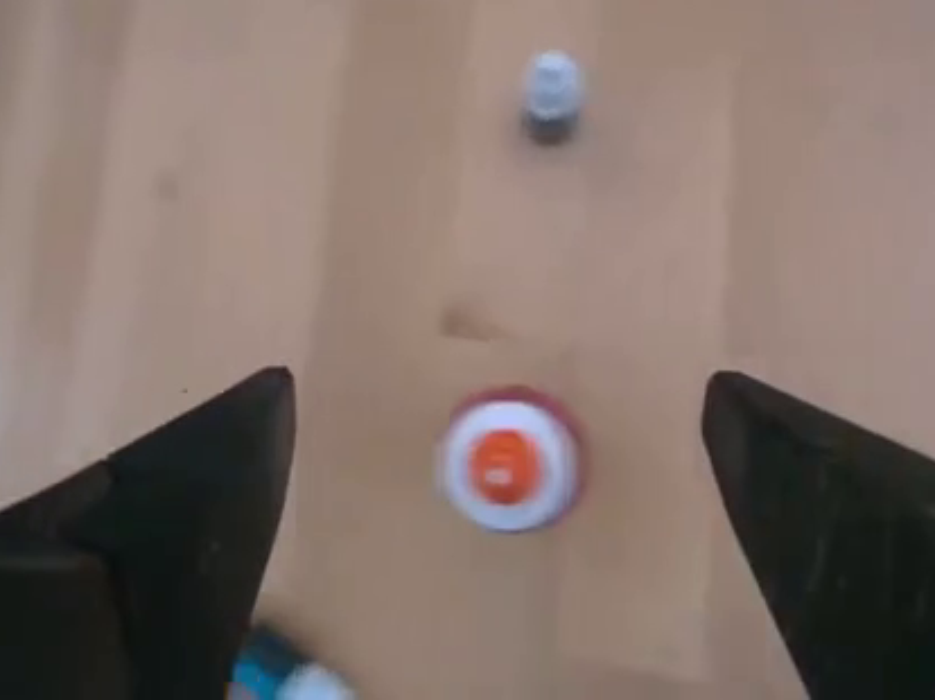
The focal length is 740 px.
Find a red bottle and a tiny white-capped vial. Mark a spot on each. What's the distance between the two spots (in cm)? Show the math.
Red bottle: at (504, 461), depth ~ 15.4 cm
Tiny white-capped vial: at (552, 91), depth ~ 23.1 cm
Offset in the image plane ~ 10.1 cm
Depth offset = 23.1 - 15.4 = 7.7 cm
Total distance = sqrt(offset in the image plane**2 + depth offset**2) = sqrt(10.1**2 + 7.7**2) = 12.7 cm
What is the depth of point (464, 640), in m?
0.241
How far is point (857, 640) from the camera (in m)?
0.077
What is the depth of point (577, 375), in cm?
24.8
